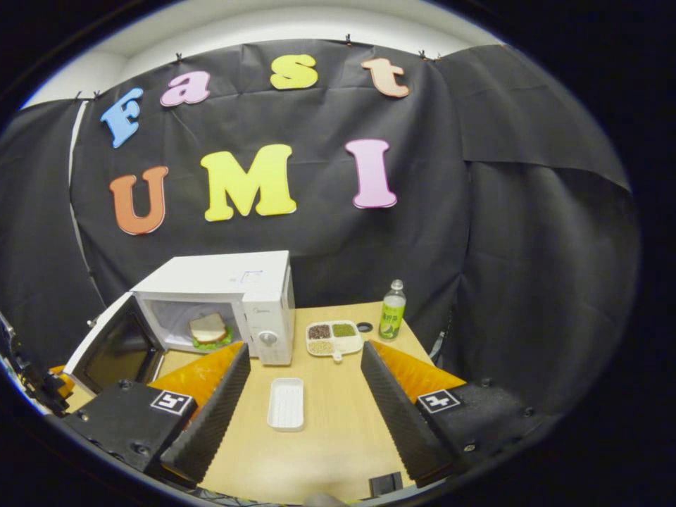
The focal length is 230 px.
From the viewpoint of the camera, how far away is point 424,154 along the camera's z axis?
79.0 cm

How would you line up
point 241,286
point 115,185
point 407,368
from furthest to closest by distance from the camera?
point 115,185 > point 241,286 > point 407,368

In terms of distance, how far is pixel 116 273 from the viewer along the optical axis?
665mm

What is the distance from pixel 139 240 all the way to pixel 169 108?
66.4 centimetres

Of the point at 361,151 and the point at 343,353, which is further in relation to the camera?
the point at 361,151

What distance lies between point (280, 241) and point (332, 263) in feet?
0.746

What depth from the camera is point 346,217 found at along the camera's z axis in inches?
33.13

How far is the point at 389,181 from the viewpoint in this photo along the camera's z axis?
81.2cm

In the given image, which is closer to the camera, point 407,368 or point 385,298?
point 407,368

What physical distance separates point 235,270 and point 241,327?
184 millimetres

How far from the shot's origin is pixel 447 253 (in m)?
0.917

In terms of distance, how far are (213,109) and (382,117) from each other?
0.678 meters

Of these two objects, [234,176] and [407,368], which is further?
[234,176]

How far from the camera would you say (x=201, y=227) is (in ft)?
2.452

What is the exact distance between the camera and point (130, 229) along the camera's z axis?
640 mm

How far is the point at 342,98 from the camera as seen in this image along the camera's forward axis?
70.1 centimetres

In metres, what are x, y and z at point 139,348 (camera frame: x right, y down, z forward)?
(-0.521, 0.297, 0.378)

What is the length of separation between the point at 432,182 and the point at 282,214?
0.621 metres

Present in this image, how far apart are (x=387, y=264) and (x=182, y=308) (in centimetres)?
78.9

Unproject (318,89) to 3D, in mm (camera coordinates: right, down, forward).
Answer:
(-34, -750, 674)

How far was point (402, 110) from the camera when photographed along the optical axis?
28.42 inches

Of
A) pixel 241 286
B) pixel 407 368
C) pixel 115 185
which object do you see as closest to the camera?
pixel 407 368

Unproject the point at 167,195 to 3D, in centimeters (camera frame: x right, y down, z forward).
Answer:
(-63.6, -26.5, 65.5)
